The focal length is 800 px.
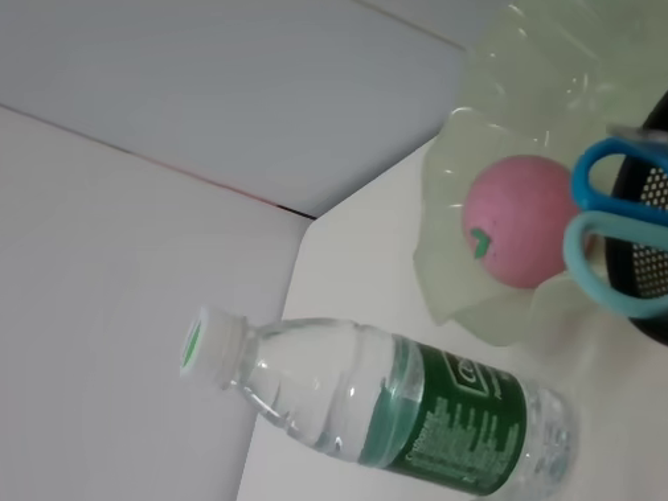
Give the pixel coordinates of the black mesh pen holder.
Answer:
[652,263]

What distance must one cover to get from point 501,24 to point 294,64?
0.588 ft

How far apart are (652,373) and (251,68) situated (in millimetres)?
380

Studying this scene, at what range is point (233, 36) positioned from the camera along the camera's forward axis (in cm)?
56.9

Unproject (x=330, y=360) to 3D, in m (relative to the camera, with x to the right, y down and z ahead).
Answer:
(-0.002, 0.046, 0.339)

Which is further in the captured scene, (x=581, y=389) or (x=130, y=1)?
(x=130, y=1)

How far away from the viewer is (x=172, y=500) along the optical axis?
781 millimetres

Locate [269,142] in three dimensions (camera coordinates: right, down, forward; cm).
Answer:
(-5.9, -9.9, 72.3)

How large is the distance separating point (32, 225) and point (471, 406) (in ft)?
1.82

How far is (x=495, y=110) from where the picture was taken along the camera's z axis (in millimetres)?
473

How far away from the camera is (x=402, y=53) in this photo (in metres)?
0.54

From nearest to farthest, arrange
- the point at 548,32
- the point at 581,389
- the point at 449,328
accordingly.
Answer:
the point at 581,389 → the point at 548,32 → the point at 449,328

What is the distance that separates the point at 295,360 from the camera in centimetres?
33.8

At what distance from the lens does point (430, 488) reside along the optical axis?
0.47 m

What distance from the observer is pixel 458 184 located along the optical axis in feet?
1.55

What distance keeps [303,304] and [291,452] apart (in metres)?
0.16

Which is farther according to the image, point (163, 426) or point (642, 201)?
point (163, 426)

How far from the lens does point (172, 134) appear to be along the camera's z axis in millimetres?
752
